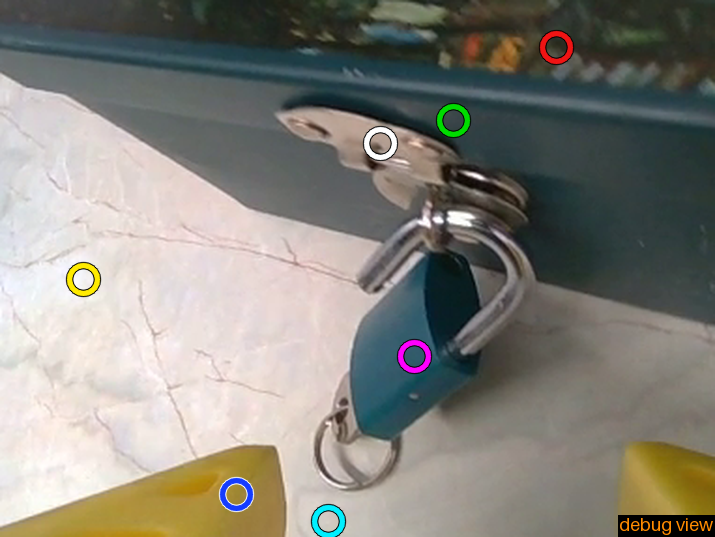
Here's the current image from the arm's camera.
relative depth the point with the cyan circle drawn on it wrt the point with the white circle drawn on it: 5.7 cm.
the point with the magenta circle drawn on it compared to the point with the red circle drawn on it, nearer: The point with the red circle drawn on it.
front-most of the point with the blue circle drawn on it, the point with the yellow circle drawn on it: The point with the blue circle drawn on it.
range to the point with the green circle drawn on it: 7.1 cm.
